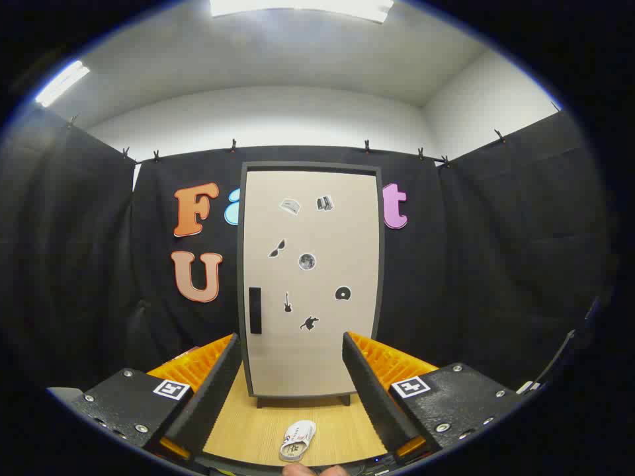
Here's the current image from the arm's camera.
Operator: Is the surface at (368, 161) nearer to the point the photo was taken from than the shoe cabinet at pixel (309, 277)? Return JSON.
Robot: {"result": false}
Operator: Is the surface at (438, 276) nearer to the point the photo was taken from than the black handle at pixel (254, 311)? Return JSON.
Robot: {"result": false}
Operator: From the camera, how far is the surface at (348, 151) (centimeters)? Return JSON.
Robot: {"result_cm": 120.9}
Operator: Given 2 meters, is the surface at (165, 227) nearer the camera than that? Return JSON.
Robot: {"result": true}
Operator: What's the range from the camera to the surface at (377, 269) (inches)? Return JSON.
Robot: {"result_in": 21.8}
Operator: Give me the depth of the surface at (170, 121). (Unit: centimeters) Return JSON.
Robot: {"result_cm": 127.2}
